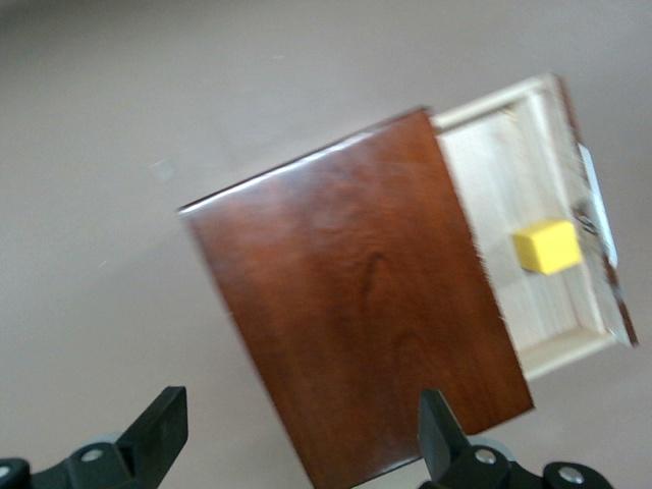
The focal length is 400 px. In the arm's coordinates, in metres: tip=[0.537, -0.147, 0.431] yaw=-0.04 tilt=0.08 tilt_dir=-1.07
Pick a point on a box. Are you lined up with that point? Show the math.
Box: at (356, 306)
Going straight down, the gripper lands at: (308, 275)
Gap right in the image ≈ 0.046 m
Gap up in the image ≈ -0.032 m
Image right, in the arm's axes = (cos(yaw), sin(yaw)) = (cos(-0.04), sin(-0.04)) = (0.999, -0.040)
Image up, in the arm's axes = (-sin(yaw), cos(yaw)) = (0.040, 0.999)
Move = gap right · image right + gap up · image up = 0.046 · (0.999, -0.040) + (-0.032) · (0.040, 0.999) = (0.045, -0.034) m
Target = tip + move = (0.537, -0.147) + (0.045, -0.034) = (0.582, -0.181) m
Length of the move = √(0.045² + (-0.034)²) = 0.056 m
Lined up (within 0.02 m)? 0.056 ≥ 0.02, so no
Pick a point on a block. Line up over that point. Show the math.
Block: at (548, 248)
Going straight down, the gripper lands at: (308, 275)
Gap right in the image ≈ 0.274 m
Gap up in the image ≈ 0.013 m
Image right, in the arm's axes = (cos(yaw), sin(yaw)) = (cos(-0.04), sin(-0.04)) = (0.999, -0.040)
Image up, in the arm's axes = (-sin(yaw), cos(yaw)) = (0.040, 0.999)
Move = gap right · image right + gap up · image up = 0.274 · (0.999, -0.040) + 0.013 · (0.040, 0.999) = (0.274, 0.002) m
Target = tip + move = (0.537, -0.147) + (0.274, 0.002) = (0.811, -0.145) m
Length of the move = √(0.274² + 0.002²) = 0.274 m
Lined up to begin with (within 0.02 m)? 0.274 ≥ 0.02, so no
